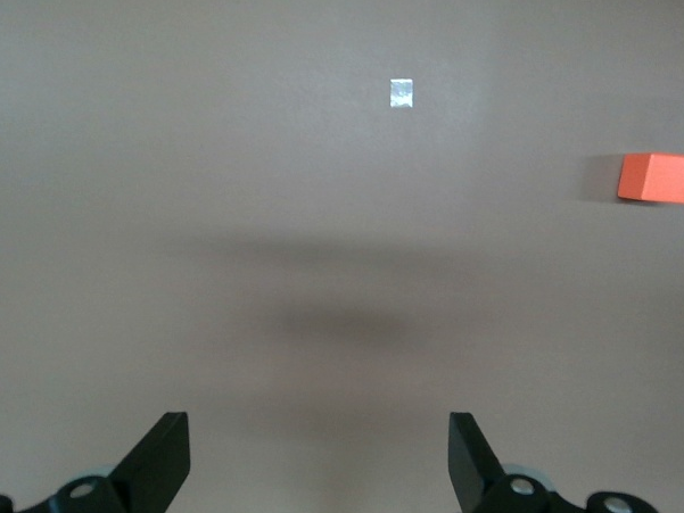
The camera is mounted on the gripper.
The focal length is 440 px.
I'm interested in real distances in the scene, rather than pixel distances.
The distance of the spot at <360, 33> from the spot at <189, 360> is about 0.441 meters.
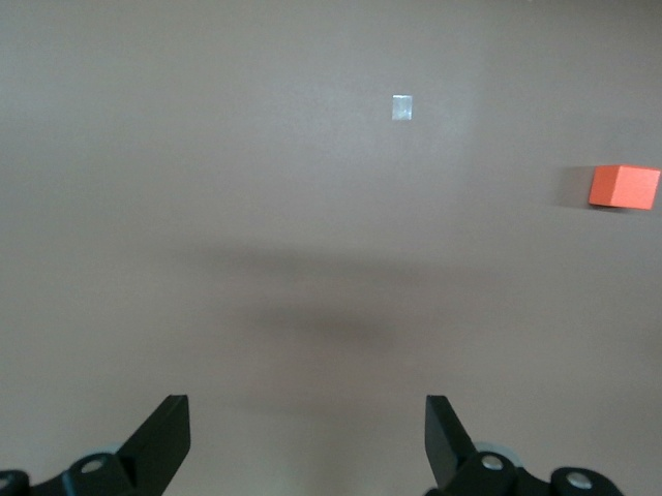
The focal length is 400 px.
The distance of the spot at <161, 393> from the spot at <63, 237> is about 0.263 meters.
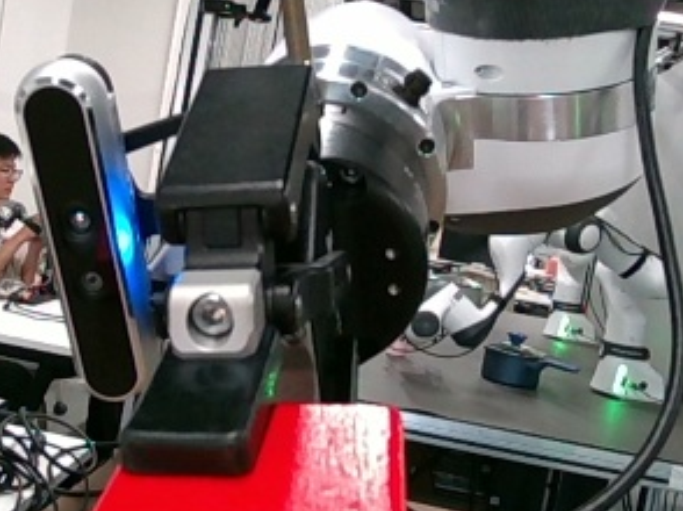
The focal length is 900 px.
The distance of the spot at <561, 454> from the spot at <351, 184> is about 1.788 meters.
